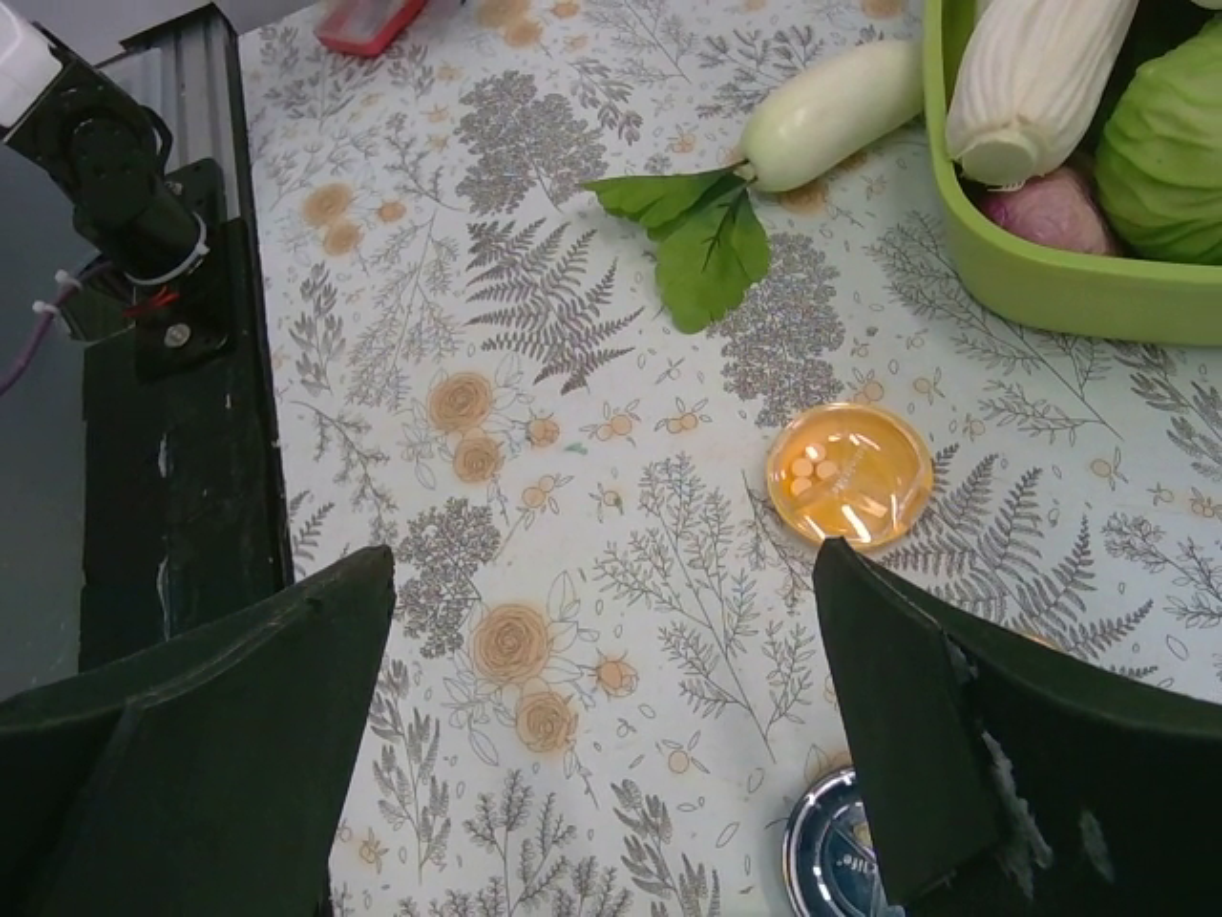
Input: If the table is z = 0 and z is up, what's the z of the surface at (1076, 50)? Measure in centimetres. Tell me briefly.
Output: It's 11.5 centimetres up.
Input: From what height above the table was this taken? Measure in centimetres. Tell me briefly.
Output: It's 34.9 centimetres up.
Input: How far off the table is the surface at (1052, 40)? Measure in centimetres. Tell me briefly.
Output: Its height is 11.7 centimetres.
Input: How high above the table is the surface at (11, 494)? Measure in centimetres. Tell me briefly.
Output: Its height is 0.0 centimetres.
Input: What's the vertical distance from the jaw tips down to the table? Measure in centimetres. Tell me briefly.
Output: I'd estimate 21.0 centimetres.
